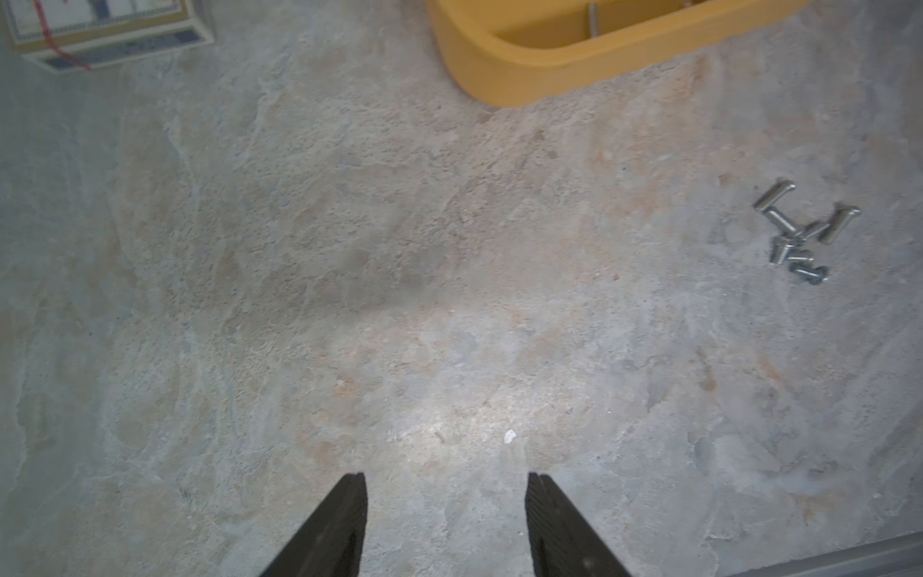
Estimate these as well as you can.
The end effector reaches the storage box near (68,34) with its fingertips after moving 18.4 centimetres to the left, 12.6 centimetres up and 13.3 centimetres forward.
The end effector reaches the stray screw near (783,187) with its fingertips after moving 20.1 centimetres to the right, 5.8 centimetres up and 14.0 centimetres forward.
